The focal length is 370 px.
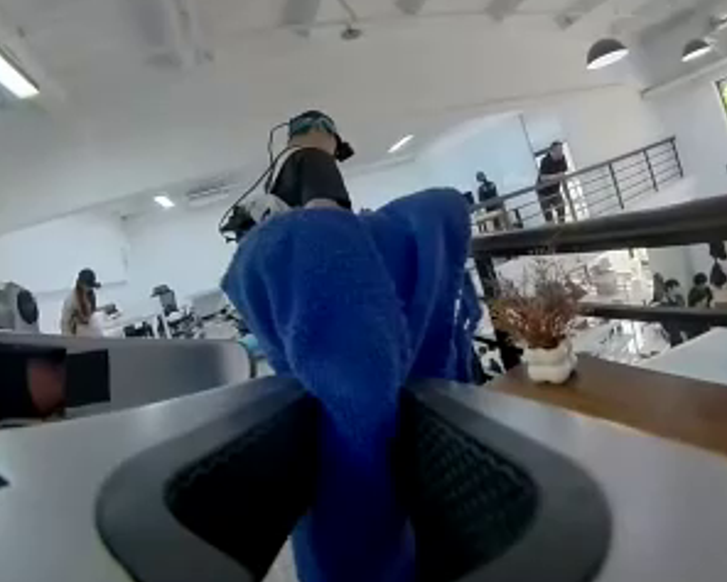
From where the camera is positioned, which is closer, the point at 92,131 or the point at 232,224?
the point at 232,224

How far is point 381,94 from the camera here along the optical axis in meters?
3.977

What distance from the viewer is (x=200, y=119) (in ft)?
11.101

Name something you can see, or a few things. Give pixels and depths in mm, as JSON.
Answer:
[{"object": "blue cloth", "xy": [354, 337], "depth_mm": 104}]

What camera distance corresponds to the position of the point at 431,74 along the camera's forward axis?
13.448 feet

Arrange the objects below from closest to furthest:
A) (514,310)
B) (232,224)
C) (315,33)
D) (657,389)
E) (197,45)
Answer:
(657,389) < (514,310) < (232,224) < (197,45) < (315,33)

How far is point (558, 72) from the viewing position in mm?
4569

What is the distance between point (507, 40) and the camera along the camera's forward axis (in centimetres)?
424.5

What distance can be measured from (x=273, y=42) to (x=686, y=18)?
21.386 feet

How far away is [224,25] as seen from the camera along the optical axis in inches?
115.58

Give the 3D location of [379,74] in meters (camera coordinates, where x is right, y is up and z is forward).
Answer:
(0.191, 2.554, 3.909)

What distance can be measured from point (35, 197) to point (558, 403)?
178.53 inches

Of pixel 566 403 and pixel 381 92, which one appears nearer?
pixel 566 403

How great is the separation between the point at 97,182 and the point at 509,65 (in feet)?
17.718

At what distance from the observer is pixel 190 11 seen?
2.228 metres

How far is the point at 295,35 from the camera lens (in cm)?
344.3

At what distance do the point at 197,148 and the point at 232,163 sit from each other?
1.291 ft

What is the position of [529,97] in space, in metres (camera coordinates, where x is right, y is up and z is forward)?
(2.398, 2.663, 4.501)
